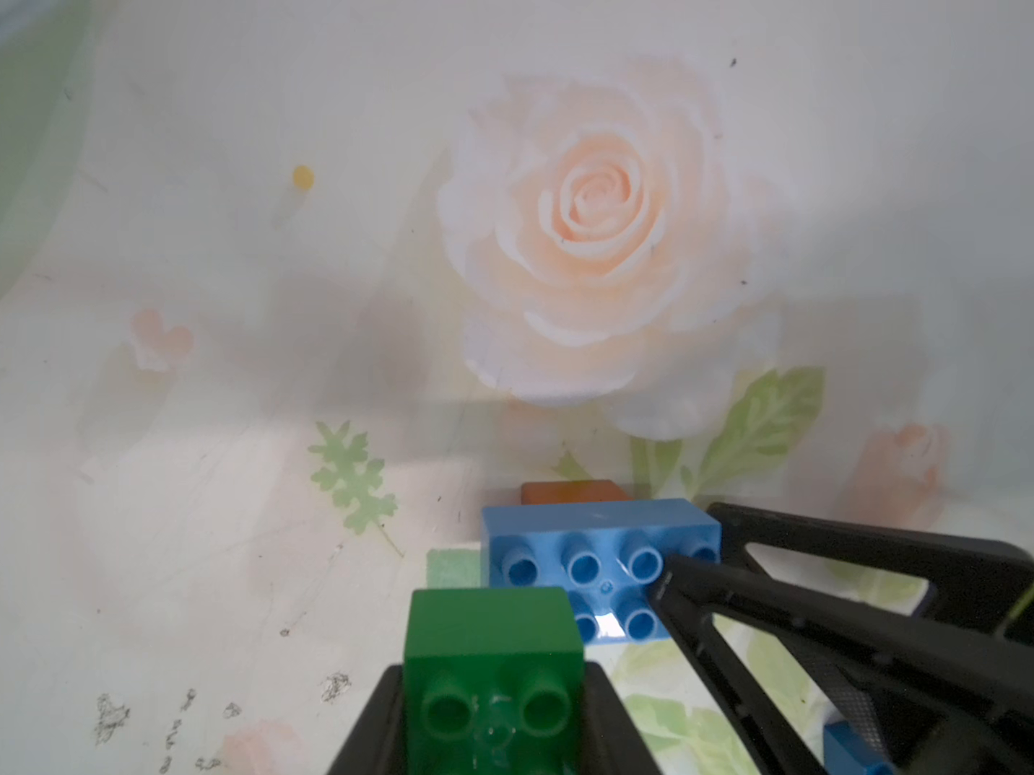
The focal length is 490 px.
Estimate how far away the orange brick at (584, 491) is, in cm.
17.5
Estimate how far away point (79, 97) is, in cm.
13.3
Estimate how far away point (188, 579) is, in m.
0.157
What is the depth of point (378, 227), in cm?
14.8
